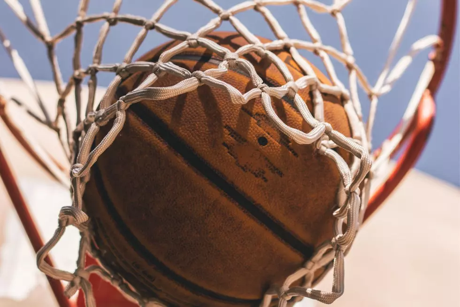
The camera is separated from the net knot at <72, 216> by 59 centimeters.
